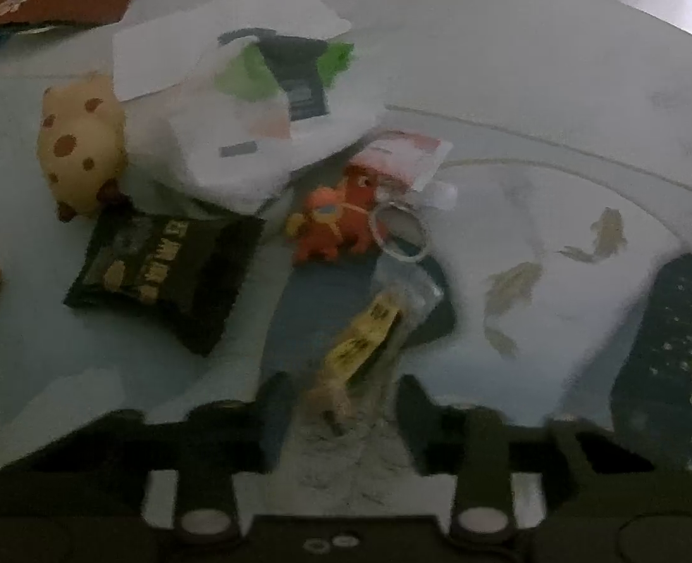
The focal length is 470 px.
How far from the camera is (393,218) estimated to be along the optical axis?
8.11 inches

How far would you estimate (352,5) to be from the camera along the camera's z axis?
0.324 metres

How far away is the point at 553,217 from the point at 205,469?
20.4cm

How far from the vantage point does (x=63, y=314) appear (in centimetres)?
18.5

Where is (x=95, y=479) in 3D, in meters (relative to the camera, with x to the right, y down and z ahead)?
(-0.040, 0.032, 0.063)

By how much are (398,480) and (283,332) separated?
0.072m

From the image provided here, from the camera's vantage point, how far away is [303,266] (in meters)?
0.199

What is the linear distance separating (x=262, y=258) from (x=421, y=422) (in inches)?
4.69

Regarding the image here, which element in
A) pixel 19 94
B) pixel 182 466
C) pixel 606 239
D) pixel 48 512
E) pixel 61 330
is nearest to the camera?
pixel 48 512

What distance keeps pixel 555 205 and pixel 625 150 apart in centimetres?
8.4

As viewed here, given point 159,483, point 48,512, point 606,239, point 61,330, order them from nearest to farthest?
1. point 48,512
2. point 159,483
3. point 61,330
4. point 606,239

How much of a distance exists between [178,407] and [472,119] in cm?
21.4

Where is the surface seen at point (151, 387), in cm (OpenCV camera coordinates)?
(-7.6, 4.1, 17.0)

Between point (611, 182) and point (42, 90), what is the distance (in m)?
0.389

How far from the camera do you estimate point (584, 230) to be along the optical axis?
215 millimetres

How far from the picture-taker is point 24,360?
17.2cm

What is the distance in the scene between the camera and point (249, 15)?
0.314 m

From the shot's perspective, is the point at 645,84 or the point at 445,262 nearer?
the point at 445,262

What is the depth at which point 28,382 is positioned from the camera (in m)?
0.167

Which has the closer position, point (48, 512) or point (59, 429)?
point (48, 512)

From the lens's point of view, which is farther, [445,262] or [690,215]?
[690,215]

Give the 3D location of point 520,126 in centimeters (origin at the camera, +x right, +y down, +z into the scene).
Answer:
(10.3, -9.1, 25.3)

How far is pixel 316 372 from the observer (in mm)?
174
